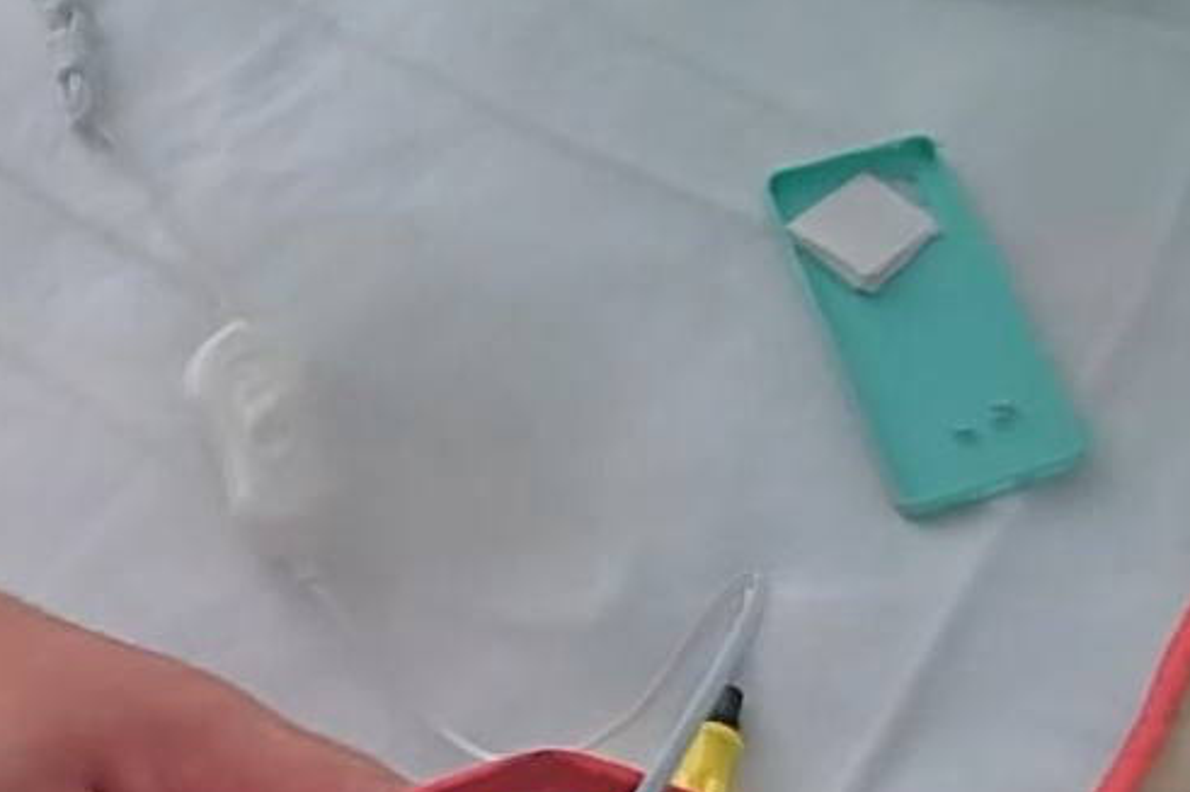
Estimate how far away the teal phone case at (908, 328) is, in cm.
58.6
